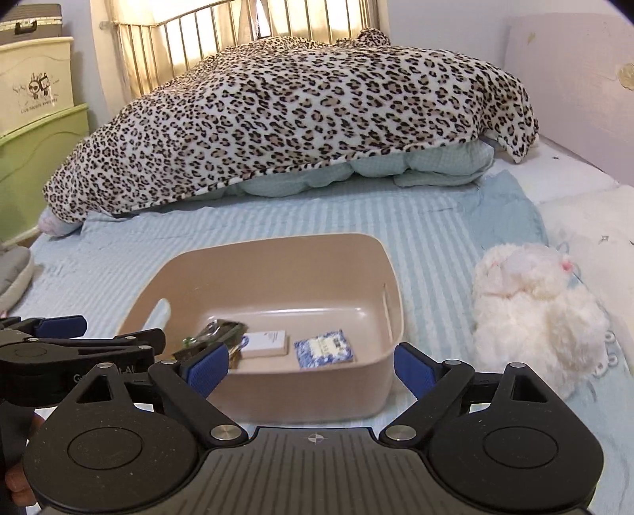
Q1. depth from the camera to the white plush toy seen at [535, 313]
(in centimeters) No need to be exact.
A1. Roughly 25 cm.

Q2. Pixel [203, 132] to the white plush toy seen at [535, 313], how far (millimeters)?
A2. ~748 mm

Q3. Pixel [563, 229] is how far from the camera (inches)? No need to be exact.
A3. Approximately 16 in.

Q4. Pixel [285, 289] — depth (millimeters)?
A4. About 415 mm.

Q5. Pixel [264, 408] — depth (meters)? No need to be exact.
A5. Depth: 0.26 m.

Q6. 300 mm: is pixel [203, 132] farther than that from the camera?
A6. yes

